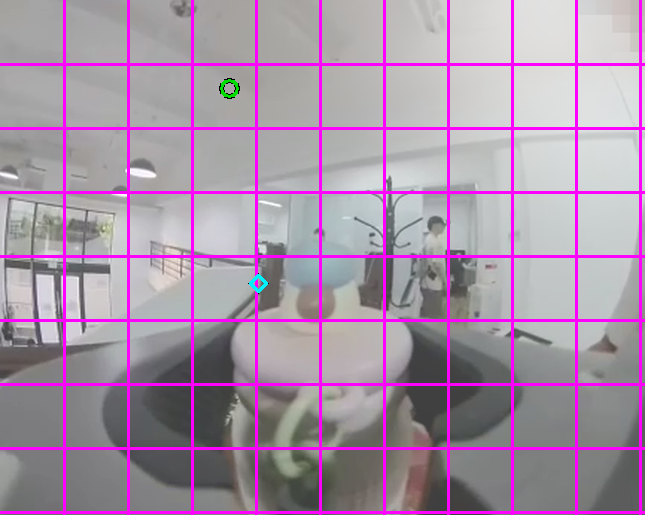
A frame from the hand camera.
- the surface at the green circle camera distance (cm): 268
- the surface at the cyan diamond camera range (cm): 282
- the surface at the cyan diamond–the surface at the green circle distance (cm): 299
